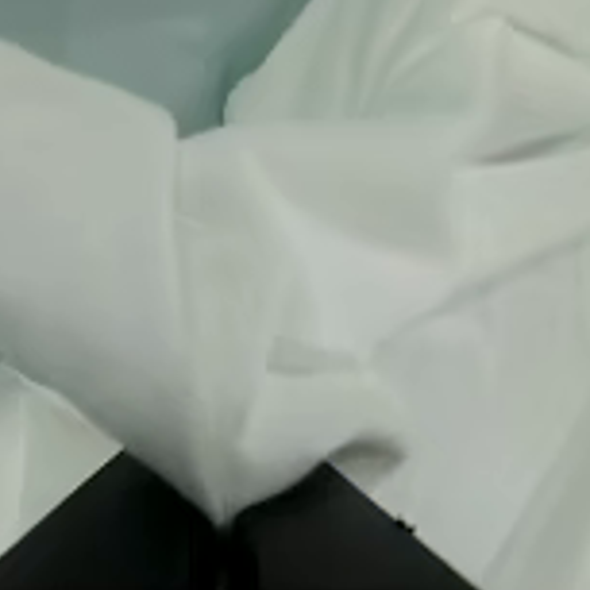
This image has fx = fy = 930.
Input: What distance separates the spot at 44,52 from the camera? Give it in inches.
Output: Estimated at 8.5 in.
Input: What distance separates the spot at 198,40 from the camera? Give it in inches.
Output: Estimated at 9.6 in.
Input: What distance separates the spot at 179,106 from the camera? Give it in inches.
Output: Estimated at 9.7 in.
Input: What distance separates the spot at 198,129 from the camera? Give it in inches.
Output: Estimated at 9.9 in.
